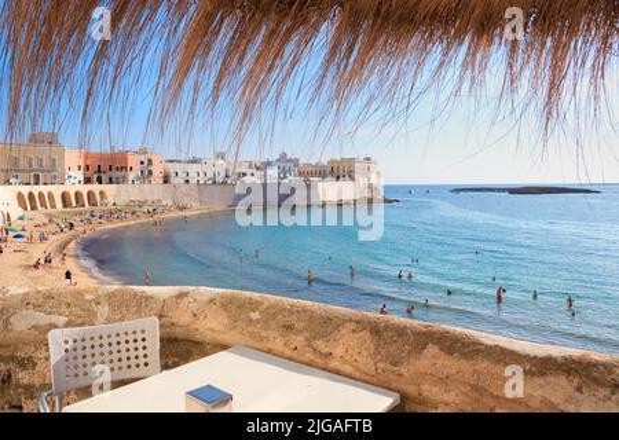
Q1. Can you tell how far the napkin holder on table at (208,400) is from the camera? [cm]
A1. 143.9 centimeters, roughly.

